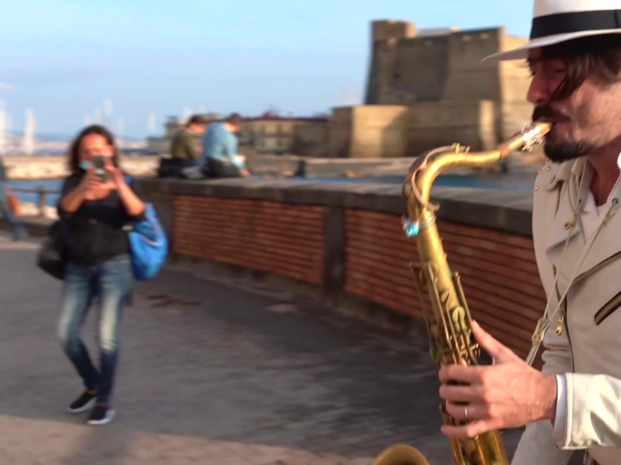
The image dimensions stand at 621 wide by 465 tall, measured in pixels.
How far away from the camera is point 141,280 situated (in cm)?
615

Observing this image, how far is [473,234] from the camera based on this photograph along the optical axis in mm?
6577

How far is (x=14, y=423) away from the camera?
586 centimetres

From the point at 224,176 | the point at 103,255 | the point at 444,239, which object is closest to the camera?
the point at 103,255

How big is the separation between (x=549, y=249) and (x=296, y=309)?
6.87 metres

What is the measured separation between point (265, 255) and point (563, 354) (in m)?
8.02

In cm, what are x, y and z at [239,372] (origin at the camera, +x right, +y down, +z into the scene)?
(-51, 100, 686)

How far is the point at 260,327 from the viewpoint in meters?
8.31

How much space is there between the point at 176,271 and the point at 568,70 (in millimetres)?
9820

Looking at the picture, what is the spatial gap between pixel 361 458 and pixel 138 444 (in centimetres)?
130

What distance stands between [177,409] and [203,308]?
321cm

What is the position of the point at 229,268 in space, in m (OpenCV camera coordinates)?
(-0.92, 0.41, 10.93)

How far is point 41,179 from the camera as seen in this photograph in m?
65.6

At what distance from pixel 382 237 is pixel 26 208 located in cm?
1872

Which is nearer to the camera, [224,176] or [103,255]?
[103,255]

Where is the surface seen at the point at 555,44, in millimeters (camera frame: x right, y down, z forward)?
(516, -397, 2025)

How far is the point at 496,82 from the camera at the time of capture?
71.0 metres

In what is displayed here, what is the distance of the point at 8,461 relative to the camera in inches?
205

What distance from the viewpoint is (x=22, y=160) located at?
71957mm

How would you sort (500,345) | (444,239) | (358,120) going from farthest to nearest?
(358,120) → (444,239) → (500,345)

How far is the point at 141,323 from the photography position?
868cm

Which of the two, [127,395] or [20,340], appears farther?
[20,340]

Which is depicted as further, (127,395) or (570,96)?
(127,395)
